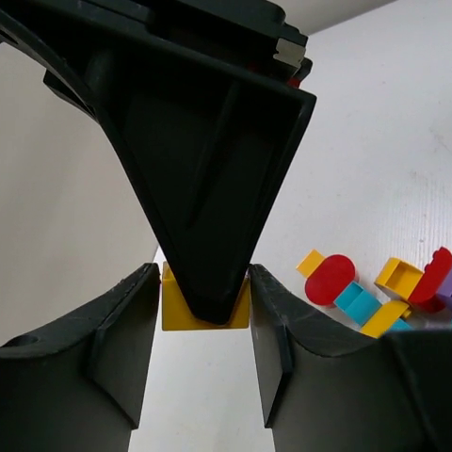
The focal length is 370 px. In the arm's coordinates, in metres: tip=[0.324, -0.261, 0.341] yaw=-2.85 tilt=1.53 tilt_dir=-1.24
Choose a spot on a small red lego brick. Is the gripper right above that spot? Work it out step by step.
Small red lego brick: at (424, 298)
Where the gripper would land: (412, 399)
Offset right in the picture ≈ 0.045 m
Offset up in the picture ≈ 0.074 m
Picture right, in the arm's axes = (cos(yaw), sin(yaw)) = (cos(-2.85), sin(-2.85)) = (-0.958, -0.287)
Picture up, in the arm's axes = (-sin(yaw), cos(yaw)) = (0.287, -0.958)
Move = offset right * picture right + offset up * picture up = 0.045 * (-0.958, -0.287) + 0.074 * (0.287, -0.958) = (-0.022, -0.084) m
New position = tip + move = (0.324, -0.261) + (-0.022, -0.084) = (0.302, -0.345) m
Length of the move = sqrt((-0.022)^2 + (-0.084)^2) = 0.087 m
Lined up (within 0.02 m)? 0.087 >= 0.02, so no
